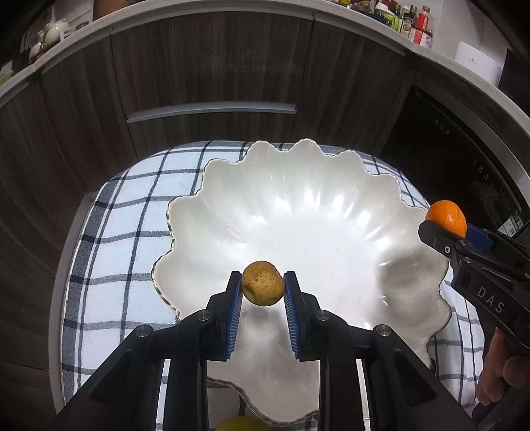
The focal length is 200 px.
Destination is the small brownish-yellow fruit at (262, 283). Moving the white scalloped bowl at (308, 211) there: closer to the camera or farther from the camera?
a) closer
b) farther
a)
If the small brownish-yellow fruit at (262, 283) stays put, does the checked cloth at (111, 297) need a nudge closer to the camera or farther from the camera to meet it?
a) closer
b) farther
a)
The checked cloth at (111, 297): which way does the white scalloped bowl at (308, 211) have to move to get there, right or left?
a) left
b) right
a)
In the robot's view, is the small brownish-yellow fruit at (262, 283) narrower than 1.2 cm?
a) Yes
b) No
b)
Which way across the photo must the small brownish-yellow fruit at (262, 283) be dragged so that it reaches the checked cloth at (111, 297)? Select right or left.
a) left
b) right
a)
